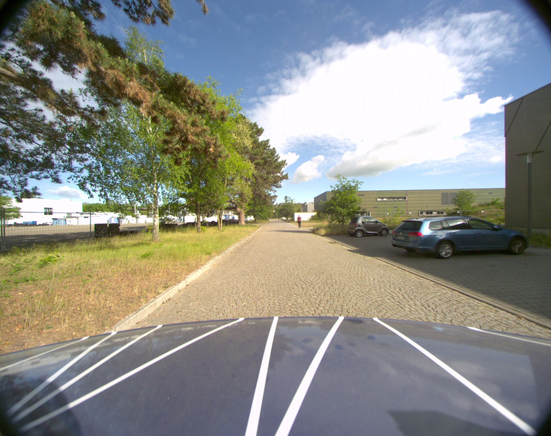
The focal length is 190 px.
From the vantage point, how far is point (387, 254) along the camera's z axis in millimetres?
8647

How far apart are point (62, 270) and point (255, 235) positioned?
14.5 m

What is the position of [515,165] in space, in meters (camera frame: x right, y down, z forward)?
(18.75, -4.26, 15.18)

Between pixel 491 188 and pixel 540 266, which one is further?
pixel 491 188

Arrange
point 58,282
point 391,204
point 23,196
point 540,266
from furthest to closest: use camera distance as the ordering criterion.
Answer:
point 391,204 > point 23,196 > point 540,266 > point 58,282

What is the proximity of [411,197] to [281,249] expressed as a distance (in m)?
77.1

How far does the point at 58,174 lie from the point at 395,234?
12.8m

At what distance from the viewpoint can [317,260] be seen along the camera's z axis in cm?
740

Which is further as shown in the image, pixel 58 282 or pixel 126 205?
pixel 126 205

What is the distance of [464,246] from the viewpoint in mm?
6717

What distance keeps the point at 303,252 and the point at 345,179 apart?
10.9m

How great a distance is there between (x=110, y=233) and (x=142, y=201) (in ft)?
14.7

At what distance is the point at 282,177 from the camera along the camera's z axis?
2993 centimetres

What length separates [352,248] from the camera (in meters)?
10.4

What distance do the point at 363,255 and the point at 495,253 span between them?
14.0 feet

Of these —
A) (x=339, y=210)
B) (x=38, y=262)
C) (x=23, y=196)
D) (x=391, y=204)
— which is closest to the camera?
(x=38, y=262)

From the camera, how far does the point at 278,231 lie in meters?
22.0

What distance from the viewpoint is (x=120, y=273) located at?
4831mm

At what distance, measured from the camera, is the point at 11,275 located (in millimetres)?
4629

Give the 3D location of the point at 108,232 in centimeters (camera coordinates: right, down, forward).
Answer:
(-1104, 83, 1271)

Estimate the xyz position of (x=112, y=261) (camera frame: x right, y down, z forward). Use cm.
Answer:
(-527, 132, 620)

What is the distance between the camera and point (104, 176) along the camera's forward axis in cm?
841

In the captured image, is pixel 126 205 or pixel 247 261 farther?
pixel 126 205
